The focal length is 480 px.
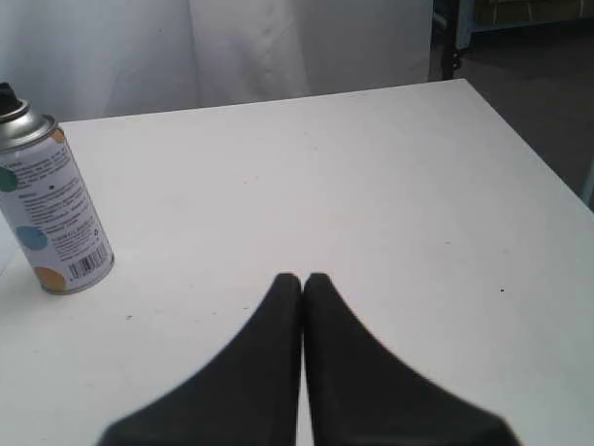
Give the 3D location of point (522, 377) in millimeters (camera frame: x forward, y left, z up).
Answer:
(298, -137, -93)

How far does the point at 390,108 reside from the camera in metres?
0.63

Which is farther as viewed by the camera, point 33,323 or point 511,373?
point 33,323

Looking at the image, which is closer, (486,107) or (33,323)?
(33,323)

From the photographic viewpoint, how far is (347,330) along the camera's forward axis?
0.295ft

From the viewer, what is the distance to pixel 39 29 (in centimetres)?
79.0

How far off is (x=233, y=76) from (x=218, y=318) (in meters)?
0.56

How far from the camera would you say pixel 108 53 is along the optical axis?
0.82m

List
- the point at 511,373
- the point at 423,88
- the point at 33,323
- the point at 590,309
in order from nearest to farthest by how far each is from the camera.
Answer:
the point at 511,373, the point at 590,309, the point at 33,323, the point at 423,88

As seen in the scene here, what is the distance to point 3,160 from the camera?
12.45 inches

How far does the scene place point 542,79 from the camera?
2354 millimetres

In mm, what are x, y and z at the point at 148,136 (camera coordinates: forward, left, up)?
(623, 194, 113)

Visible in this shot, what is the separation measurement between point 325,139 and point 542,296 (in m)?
0.31

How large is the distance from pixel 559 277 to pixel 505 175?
145 millimetres

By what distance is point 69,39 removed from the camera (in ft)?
2.64

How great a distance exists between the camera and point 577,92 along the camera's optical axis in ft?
7.18

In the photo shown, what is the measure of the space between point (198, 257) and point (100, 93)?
577 millimetres

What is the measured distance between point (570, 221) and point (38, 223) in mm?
424

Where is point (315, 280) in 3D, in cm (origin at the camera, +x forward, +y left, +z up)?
(11.9, -0.5, -1.4)

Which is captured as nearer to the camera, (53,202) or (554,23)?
(53,202)

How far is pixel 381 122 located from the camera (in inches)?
23.53

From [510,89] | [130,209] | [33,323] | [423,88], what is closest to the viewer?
[33,323]

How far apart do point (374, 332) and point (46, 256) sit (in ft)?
0.82
